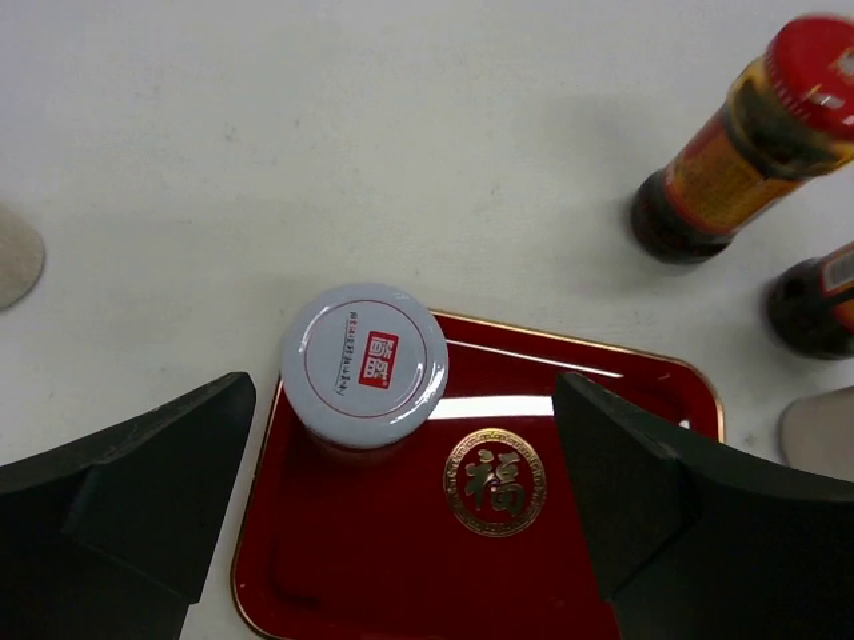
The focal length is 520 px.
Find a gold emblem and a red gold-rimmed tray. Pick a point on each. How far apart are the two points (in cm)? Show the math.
Gold emblem: at (494, 470), depth ≈ 27.8 cm
Red gold-rimmed tray: at (451, 540), depth ≈ 26.3 cm
Gap across the image ≈ 4.0 cm
Depth gap = 27.8 - 26.3 = 1.5 cm
Distance = sqrt(gap across the image^2 + depth gap^2) = sqrt(4.0^2 + 1.5^2) = 4.3 cm
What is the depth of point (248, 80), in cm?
34.3
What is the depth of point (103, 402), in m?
0.264
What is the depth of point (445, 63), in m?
0.369
